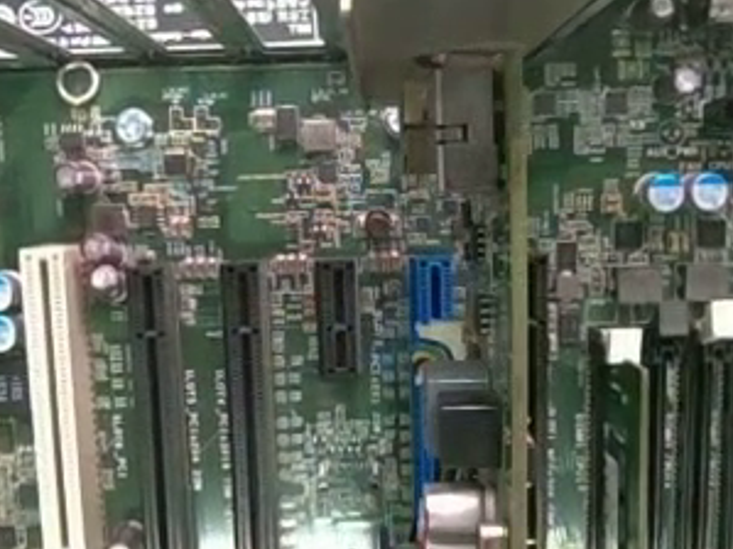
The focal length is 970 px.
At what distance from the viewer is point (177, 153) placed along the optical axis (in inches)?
8.37

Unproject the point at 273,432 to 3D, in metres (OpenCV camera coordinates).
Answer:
(-0.021, 0.036, 0.216)

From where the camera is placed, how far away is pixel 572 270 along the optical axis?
0.701ft

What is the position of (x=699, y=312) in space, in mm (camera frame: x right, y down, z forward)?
(72, 8, 208)

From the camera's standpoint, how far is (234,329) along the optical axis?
0.689 feet

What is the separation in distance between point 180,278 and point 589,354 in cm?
9.3

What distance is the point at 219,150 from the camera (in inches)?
8.39

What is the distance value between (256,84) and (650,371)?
0.11 m

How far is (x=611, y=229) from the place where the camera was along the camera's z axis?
0.701 ft

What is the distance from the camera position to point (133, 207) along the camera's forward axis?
214 mm

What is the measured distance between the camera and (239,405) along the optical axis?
0.705 feet

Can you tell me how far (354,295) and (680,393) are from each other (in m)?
0.08

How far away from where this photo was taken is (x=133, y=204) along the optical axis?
21.4 centimetres

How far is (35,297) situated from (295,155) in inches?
2.47

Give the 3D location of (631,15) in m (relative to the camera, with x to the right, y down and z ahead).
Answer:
(0.056, -0.055, 0.208)

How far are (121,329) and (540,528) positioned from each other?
0.344 feet

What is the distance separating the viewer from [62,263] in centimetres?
20.2
